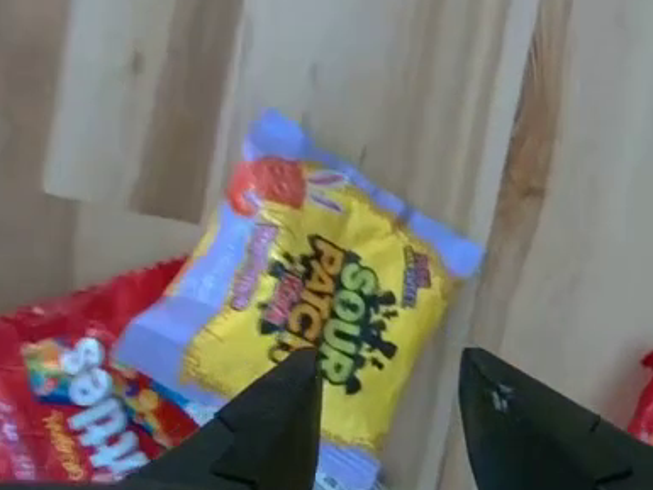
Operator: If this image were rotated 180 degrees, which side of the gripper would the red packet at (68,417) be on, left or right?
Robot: Right.
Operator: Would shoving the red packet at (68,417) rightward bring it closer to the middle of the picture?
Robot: Yes.
